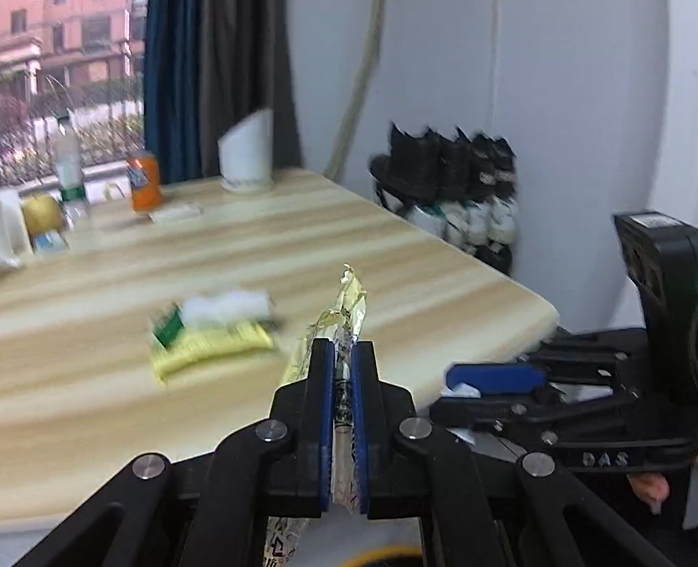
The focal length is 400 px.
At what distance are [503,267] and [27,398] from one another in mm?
1137

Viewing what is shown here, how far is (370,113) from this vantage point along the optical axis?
5.698ft

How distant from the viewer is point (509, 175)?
1.04 meters

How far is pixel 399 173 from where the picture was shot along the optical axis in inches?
38.05

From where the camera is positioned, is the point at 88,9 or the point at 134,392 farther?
the point at 88,9

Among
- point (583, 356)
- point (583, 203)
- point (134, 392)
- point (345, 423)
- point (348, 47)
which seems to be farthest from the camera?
point (348, 47)

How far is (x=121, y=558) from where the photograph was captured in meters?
0.04

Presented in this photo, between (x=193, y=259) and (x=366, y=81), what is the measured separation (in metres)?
1.45

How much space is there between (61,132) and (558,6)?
51.69 inches

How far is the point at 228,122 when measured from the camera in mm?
1358

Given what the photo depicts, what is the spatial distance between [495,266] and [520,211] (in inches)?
10.83

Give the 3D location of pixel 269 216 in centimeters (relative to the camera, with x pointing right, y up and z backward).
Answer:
(-14.2, 12.0, -69.2)

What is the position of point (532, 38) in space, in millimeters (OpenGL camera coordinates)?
(575, 741, -951)

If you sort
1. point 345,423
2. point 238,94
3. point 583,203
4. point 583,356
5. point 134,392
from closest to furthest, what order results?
point 345,423, point 583,356, point 134,392, point 583,203, point 238,94

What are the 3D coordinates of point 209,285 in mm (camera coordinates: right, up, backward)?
(-176, -4, -481)

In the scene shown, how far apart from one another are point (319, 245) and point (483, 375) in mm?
414

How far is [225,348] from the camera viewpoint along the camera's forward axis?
13.91 inches

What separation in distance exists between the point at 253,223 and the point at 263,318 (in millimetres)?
327

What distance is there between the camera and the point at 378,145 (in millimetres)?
1833

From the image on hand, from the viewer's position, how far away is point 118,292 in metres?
0.45

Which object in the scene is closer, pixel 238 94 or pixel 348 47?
pixel 238 94

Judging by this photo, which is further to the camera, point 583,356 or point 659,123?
point 659,123

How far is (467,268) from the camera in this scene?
0.56m
